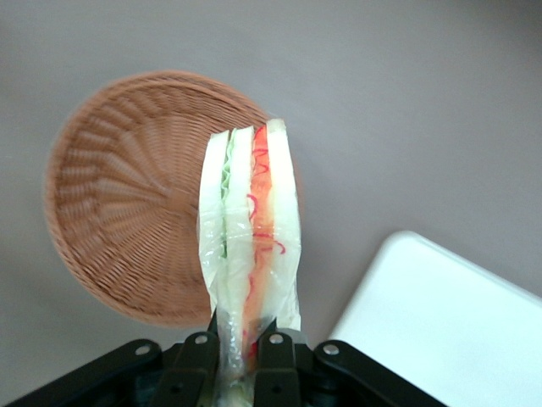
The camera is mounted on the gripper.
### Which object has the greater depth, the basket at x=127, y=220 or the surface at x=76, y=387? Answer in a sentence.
Of the basket at x=127, y=220 and the surface at x=76, y=387, the one sitting further away is the basket at x=127, y=220.

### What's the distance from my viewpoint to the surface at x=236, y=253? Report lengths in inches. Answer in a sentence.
The camera is separated from the surface at x=236, y=253 by 6 in.

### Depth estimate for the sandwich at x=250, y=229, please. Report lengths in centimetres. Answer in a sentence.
The sandwich at x=250, y=229 lies at roughly 15 cm from the camera.

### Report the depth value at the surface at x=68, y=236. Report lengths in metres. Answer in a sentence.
From where the picture was taken, the surface at x=68, y=236 is about 0.38 m away.

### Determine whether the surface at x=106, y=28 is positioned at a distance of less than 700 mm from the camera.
Yes.

